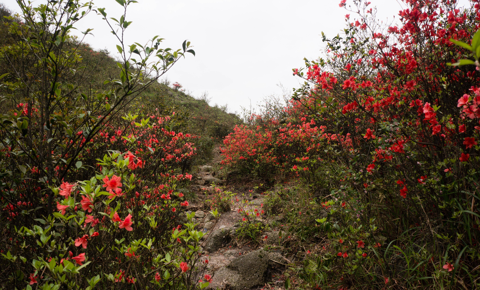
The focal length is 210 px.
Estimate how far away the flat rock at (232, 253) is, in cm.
325.4
